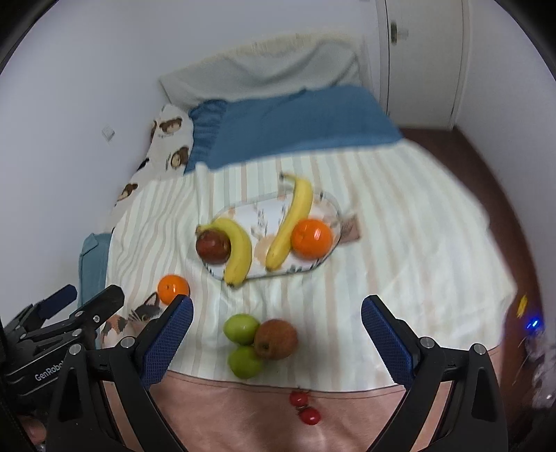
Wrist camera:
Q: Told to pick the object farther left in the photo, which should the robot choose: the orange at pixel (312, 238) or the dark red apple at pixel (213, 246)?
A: the dark red apple
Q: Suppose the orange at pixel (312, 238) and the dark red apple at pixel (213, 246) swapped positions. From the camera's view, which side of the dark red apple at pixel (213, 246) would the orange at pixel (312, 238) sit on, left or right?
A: left
